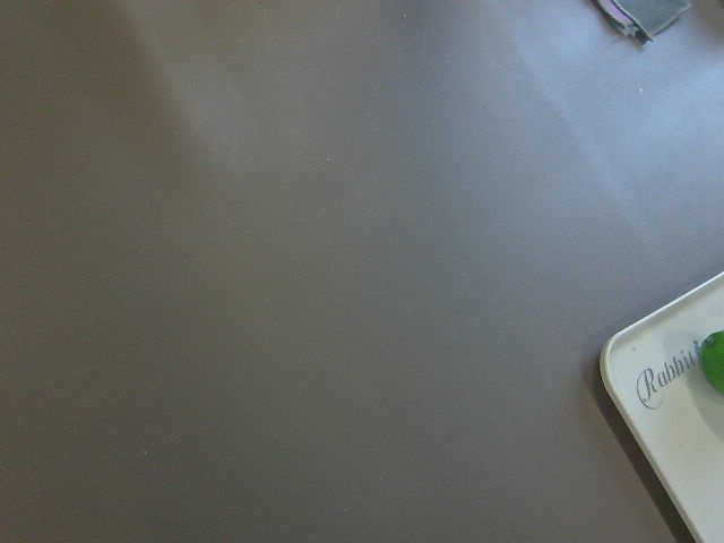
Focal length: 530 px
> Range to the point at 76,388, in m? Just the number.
0.287
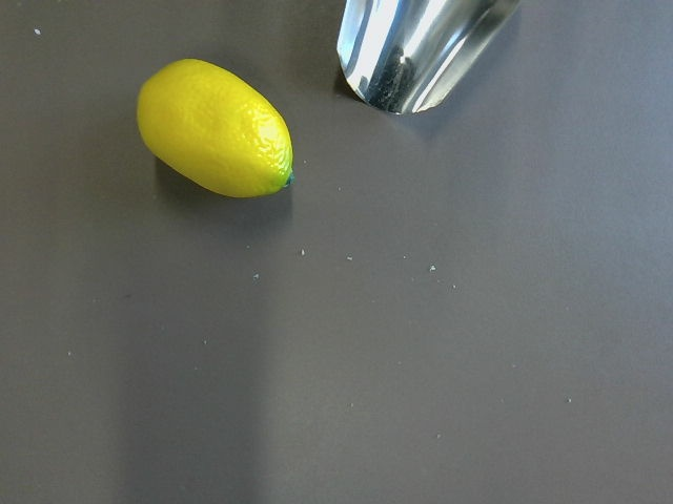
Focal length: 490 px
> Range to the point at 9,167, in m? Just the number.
0.298
